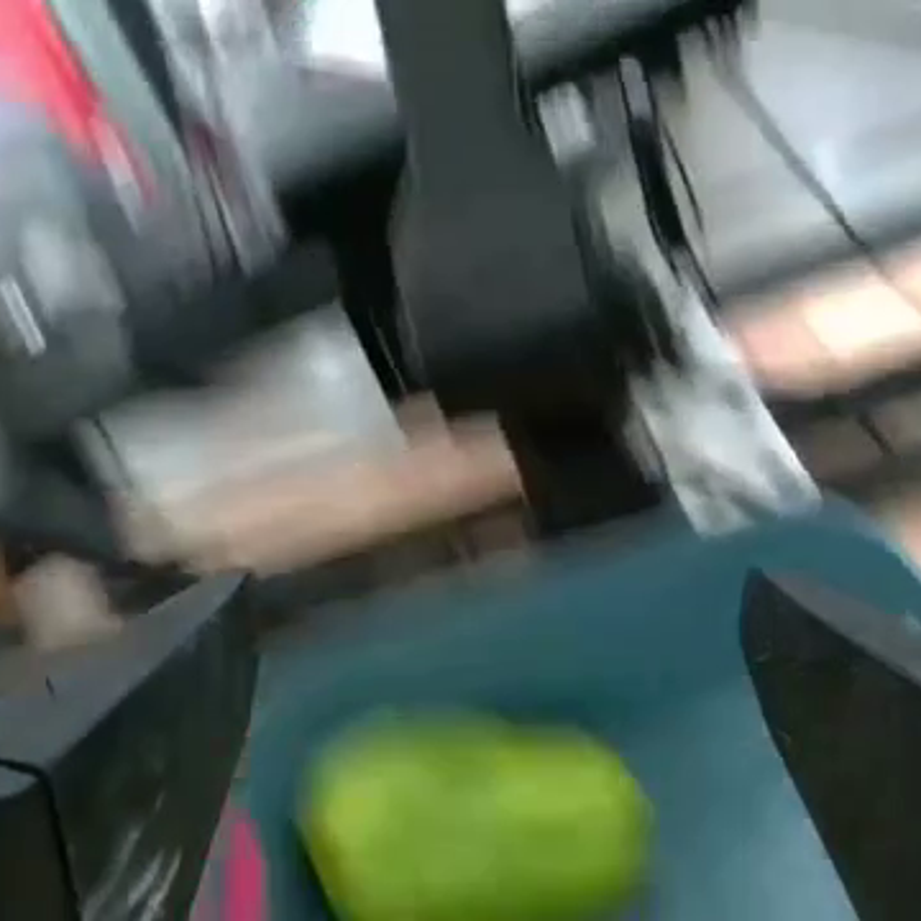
Distance from the fingertips to the green vegetable: 14 cm.
